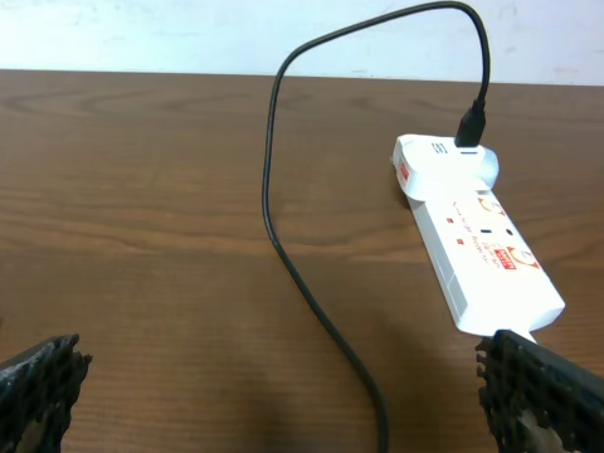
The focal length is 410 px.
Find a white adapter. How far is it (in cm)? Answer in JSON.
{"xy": [501, 296], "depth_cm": 23.5}
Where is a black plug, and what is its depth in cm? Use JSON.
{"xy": [473, 120], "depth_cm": 29.9}
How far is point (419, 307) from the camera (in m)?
0.261
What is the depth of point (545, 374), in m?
0.072
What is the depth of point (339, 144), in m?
0.419
